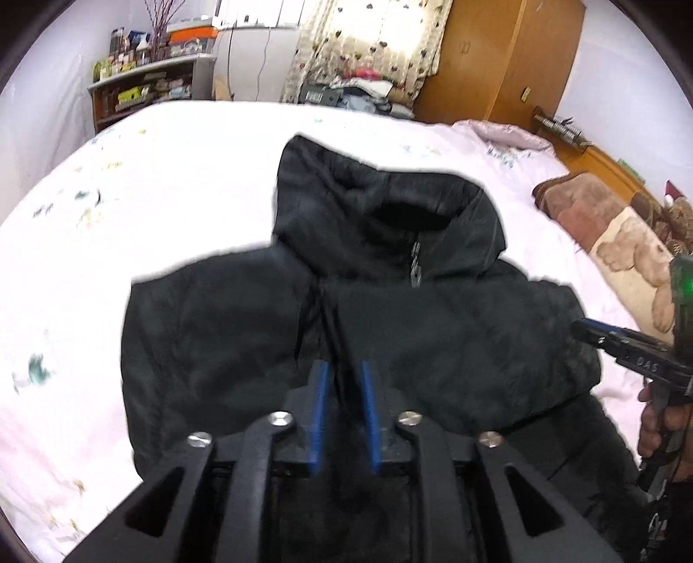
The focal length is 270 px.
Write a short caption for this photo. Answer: Folding a jacket on a bed with hand-held grippers
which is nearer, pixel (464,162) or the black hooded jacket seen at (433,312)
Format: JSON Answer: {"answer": "black hooded jacket seen at (433,312)"}
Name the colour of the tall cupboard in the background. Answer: Brown
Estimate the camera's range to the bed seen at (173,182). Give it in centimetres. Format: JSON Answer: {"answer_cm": 31.3}
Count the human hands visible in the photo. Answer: There is one human hand visible.
